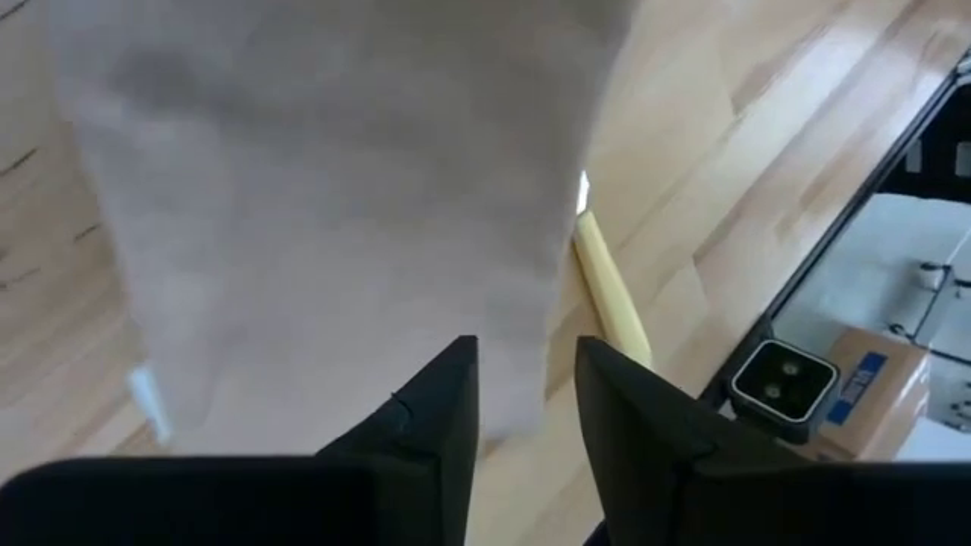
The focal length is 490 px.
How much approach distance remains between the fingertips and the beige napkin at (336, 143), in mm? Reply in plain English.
The fingertips would draw level with the beige napkin at (336, 143) after a forward move of 49 millimetres.
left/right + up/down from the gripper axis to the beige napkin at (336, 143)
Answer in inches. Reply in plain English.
To line the gripper up with the beige napkin at (336, 143) in its own frame, it should move 2.1 inches left and 1.7 inches up.
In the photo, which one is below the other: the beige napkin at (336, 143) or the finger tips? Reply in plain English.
The finger tips appear below the beige napkin at (336, 143) in the photo.
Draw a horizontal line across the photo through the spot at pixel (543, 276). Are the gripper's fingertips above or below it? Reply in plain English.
In the photo, the gripper's fingertips are below the spot at pixel (543, 276).
